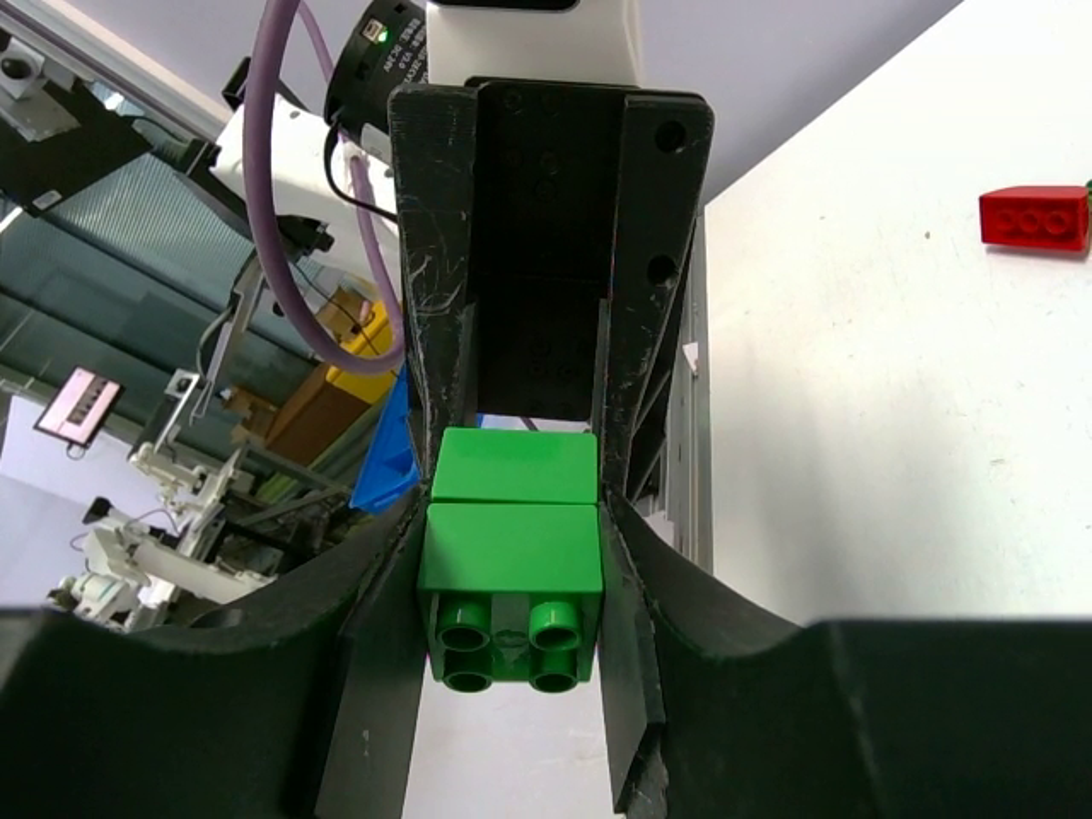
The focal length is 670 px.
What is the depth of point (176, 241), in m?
4.09
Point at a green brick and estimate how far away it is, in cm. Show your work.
Position in the image: (487, 464)
Endpoints: (438, 464), (596, 468)
Size in the image = √((596 - 438)² + (468 - 464)²) = 158 px
Real size ≈ 3.1 cm
Depth = focal length · real size / size in the image = 670 · 3.1 / 158 = 13.1 cm
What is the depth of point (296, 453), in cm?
446.8
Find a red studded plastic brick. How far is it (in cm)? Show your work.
Position in the image: (1045, 217)
Endpoints: (1033, 186), (1033, 248)
Size in the image = 248 - 186 = 62 px
Real size ≈ 3.7 cm
Depth = focal length · real size / size in the image = 670 · 3.7 / 62 = 40.0 cm
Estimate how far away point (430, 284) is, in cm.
16.8
